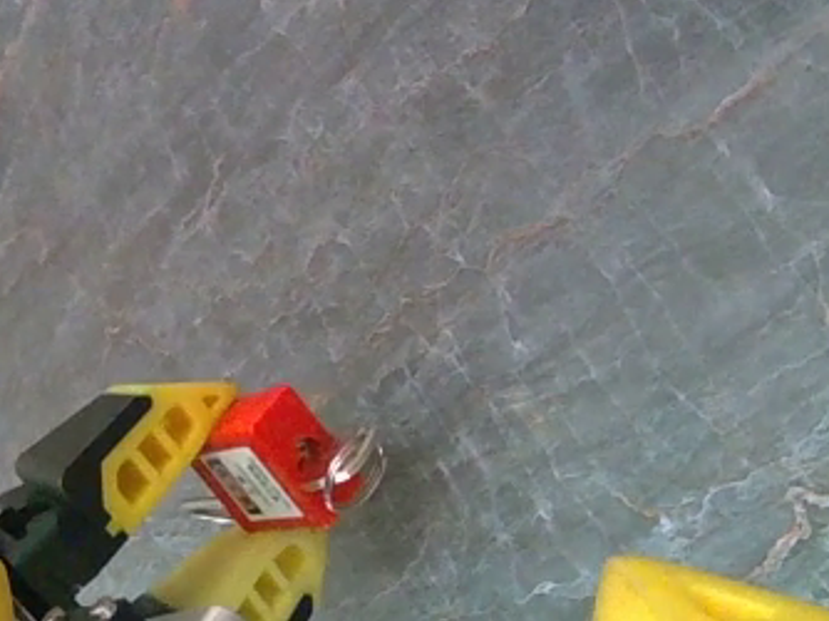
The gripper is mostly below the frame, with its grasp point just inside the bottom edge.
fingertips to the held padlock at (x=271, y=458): 7 inches
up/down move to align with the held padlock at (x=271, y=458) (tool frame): down 4 inches
